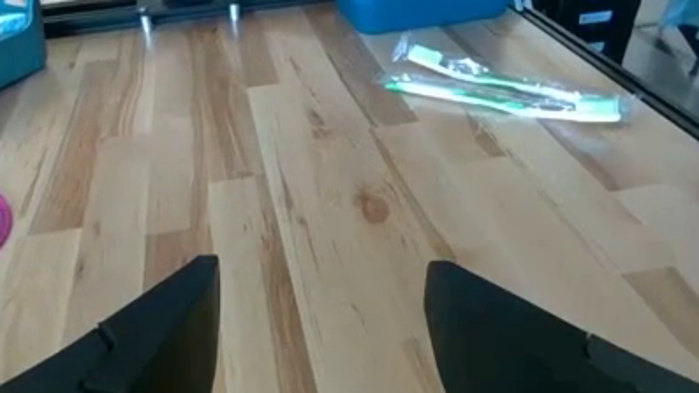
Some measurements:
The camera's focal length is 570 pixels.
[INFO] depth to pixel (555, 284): 34 cm.
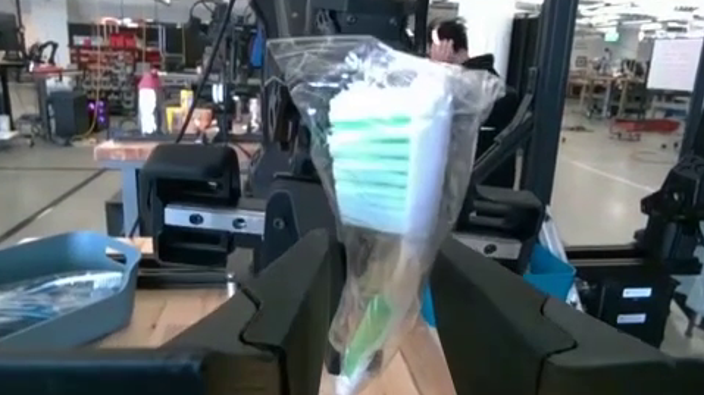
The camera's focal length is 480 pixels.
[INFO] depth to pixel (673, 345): 217 cm.
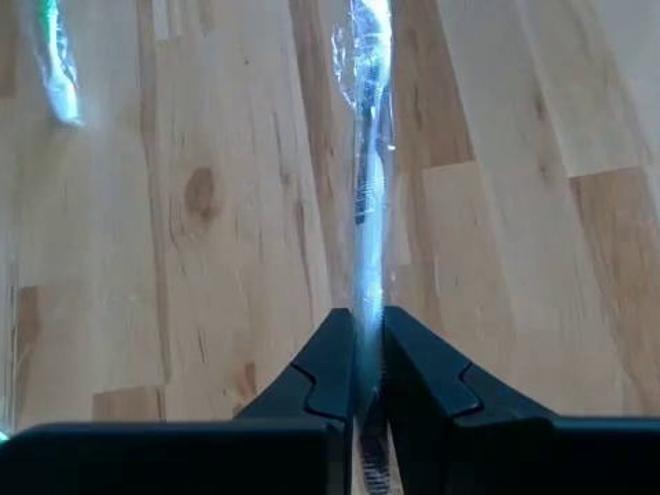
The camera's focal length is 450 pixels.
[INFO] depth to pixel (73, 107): 26 cm.
